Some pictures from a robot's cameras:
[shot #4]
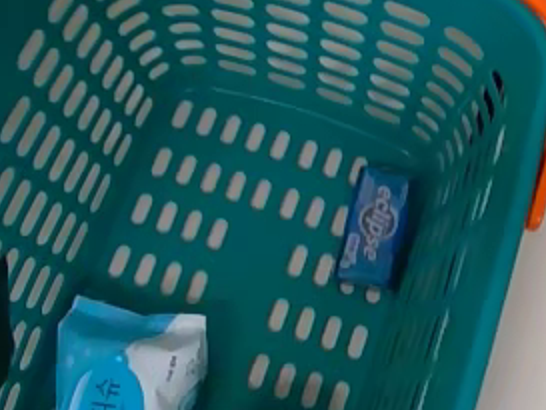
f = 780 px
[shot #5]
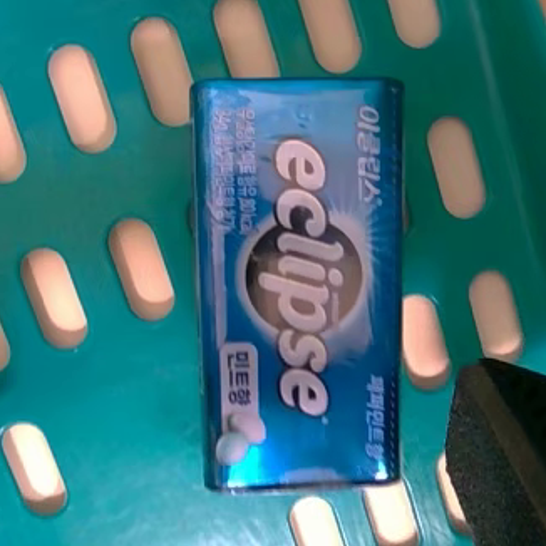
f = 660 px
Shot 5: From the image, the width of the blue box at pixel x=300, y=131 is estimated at 0.036 m.
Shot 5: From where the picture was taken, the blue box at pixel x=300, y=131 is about 0.112 m away.
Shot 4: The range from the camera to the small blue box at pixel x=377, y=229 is 0.500 m.
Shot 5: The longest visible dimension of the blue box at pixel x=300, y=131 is 0.072 m.
